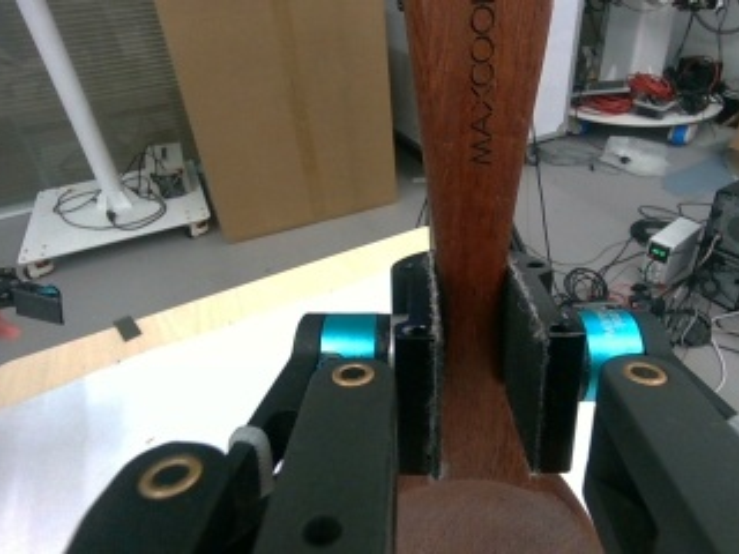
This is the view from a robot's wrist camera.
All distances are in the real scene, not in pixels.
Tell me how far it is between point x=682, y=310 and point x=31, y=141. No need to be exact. approx. 2.7 meters
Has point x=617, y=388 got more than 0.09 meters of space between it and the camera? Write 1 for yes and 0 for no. 0
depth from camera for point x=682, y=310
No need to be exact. approx. 1.4 meters
